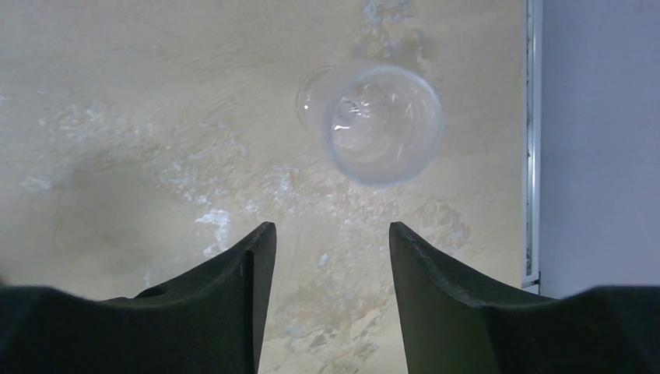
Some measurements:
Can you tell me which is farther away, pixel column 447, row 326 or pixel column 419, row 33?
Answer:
Pixel column 419, row 33, it's more distant.
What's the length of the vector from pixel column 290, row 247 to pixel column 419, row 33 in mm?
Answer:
Close to 255 mm.
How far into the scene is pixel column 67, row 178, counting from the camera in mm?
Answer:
311 mm from the camera.
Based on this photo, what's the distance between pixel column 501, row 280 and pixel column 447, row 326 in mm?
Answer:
It comes to 419 mm.
